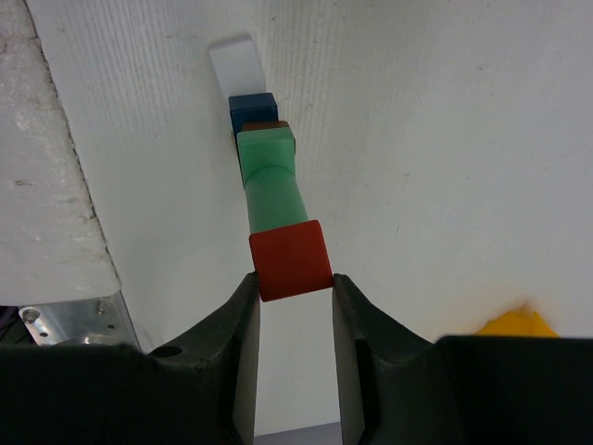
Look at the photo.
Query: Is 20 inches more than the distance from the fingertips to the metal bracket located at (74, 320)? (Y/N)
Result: Y
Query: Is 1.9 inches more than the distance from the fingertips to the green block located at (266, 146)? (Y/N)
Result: N
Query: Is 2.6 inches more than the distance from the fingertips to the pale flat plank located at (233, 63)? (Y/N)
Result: N
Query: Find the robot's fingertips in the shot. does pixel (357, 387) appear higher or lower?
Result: lower
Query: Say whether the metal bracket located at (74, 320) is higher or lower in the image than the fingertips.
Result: lower
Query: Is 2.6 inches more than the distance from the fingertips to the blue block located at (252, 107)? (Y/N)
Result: N
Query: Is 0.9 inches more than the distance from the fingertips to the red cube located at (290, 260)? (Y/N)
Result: Y
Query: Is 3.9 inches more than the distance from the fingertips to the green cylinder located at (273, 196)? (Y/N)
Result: Y
